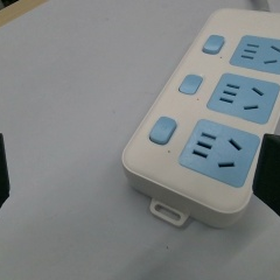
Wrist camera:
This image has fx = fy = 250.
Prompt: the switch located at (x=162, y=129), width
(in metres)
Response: 0.012 m

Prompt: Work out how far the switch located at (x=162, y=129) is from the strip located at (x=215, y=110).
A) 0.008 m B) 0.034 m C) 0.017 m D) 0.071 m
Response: B

